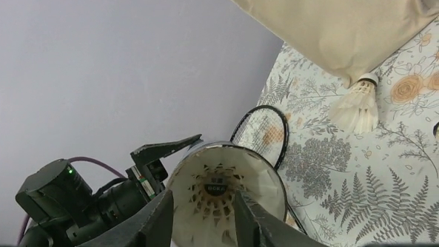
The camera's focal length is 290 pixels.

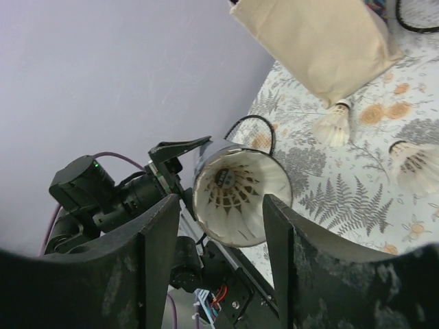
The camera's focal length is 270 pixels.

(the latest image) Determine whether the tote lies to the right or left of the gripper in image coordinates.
right
